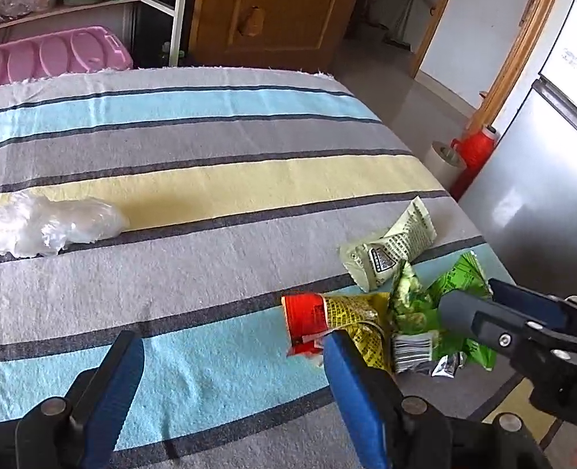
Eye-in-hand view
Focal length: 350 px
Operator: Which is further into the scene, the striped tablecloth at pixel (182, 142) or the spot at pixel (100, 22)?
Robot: The spot at pixel (100, 22)
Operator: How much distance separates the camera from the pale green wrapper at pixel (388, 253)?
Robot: 7.8 in
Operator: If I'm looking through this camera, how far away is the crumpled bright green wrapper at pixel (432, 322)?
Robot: 6.3 in
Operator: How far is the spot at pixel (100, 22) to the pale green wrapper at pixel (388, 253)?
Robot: 47.2 in
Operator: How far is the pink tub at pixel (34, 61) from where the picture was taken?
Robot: 23.8 in
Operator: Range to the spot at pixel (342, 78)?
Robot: 72.6 in
